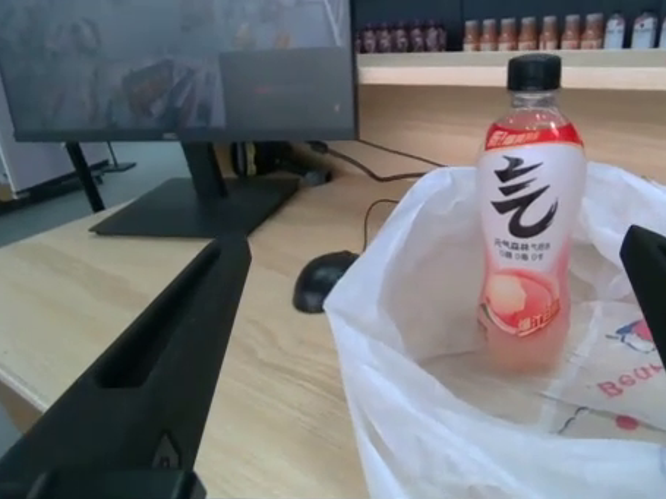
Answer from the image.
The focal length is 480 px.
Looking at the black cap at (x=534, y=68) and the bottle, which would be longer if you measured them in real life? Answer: The bottle.
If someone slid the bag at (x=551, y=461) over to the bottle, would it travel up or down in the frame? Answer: Up.
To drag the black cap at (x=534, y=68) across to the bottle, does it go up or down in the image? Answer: Down.
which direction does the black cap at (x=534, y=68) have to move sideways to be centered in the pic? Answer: Left.
